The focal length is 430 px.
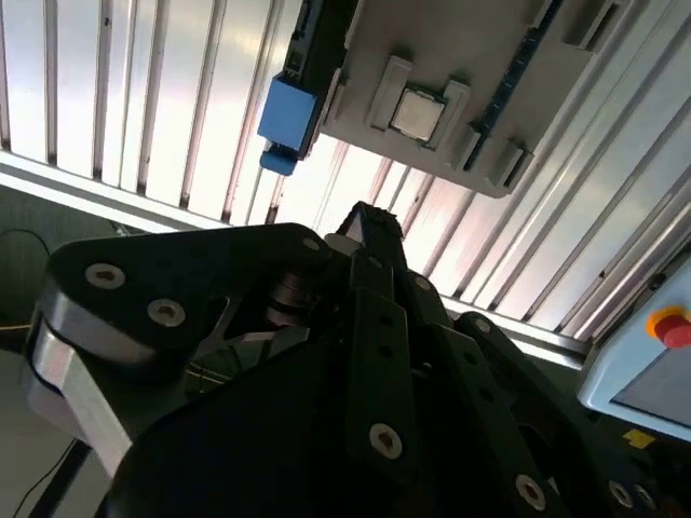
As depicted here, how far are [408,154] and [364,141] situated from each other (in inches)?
1.49

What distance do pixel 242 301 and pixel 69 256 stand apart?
0.124 feet

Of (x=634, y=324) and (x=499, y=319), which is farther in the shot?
(x=499, y=319)

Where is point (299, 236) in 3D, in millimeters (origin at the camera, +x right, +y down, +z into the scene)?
(-12, -5, 114)

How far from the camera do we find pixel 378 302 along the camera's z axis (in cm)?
9.8

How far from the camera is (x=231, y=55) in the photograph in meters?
0.326

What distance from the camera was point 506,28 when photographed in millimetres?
300

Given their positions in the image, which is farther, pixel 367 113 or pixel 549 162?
pixel 549 162

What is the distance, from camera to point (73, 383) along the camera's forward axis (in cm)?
7.1

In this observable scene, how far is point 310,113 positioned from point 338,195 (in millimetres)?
194

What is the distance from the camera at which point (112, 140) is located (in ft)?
1.204

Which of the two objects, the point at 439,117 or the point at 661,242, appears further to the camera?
the point at 661,242

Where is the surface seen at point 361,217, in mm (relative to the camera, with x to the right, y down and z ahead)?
(6, -14, 157)

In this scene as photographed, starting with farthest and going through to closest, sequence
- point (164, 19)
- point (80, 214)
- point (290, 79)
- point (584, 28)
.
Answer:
point (80, 214)
point (164, 19)
point (584, 28)
point (290, 79)

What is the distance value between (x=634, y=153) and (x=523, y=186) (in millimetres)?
90

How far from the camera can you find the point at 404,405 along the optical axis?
7.3 cm

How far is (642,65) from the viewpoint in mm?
316

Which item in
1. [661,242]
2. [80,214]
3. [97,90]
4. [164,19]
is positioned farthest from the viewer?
[80,214]

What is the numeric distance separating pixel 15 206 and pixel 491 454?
66.93 inches

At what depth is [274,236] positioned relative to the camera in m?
0.108

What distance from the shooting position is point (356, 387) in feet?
0.235

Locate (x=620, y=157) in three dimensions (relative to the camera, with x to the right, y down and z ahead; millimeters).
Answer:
(230, -83, 352)

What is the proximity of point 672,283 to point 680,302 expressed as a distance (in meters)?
0.021
